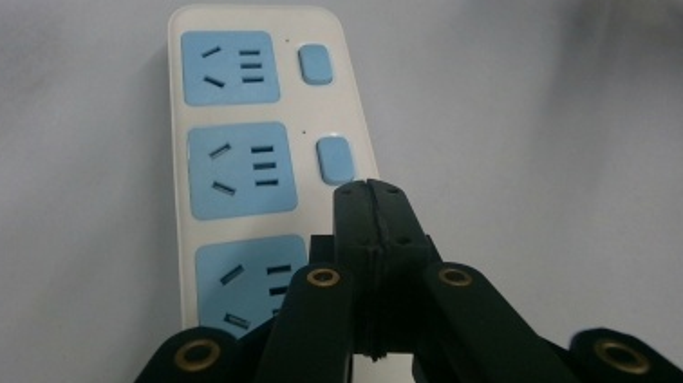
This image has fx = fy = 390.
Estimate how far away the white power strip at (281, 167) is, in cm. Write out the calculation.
Actual size: about 7.0 cm
Edges: (174, 172), (374, 163)
Apparent size = sqrt((374 - 174)^2 + (172 - 163)^2) = 200 px
Depth = focal length * actual size / apparent size = 390 * 7.0 / 200 = 13.7 cm
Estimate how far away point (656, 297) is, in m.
0.181
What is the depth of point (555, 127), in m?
0.208
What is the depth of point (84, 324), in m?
0.134
